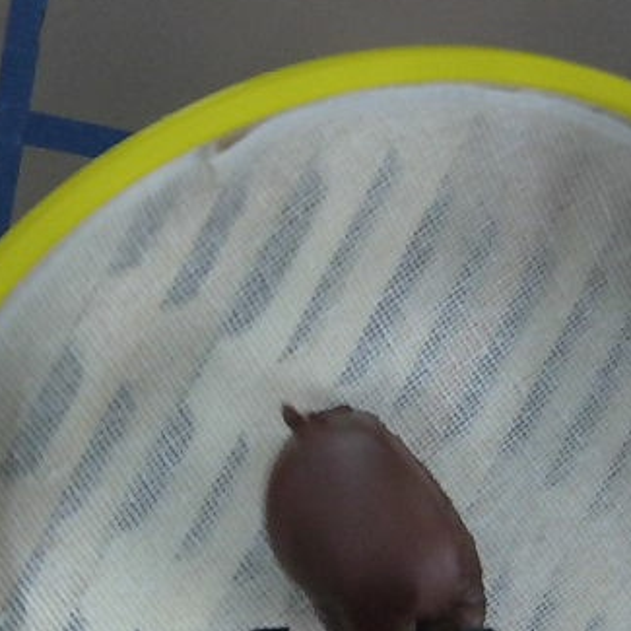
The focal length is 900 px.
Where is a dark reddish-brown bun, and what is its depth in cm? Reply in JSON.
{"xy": [367, 546], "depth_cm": 16.9}
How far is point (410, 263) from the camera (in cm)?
20.1
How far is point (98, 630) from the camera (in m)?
0.196
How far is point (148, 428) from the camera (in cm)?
19.4
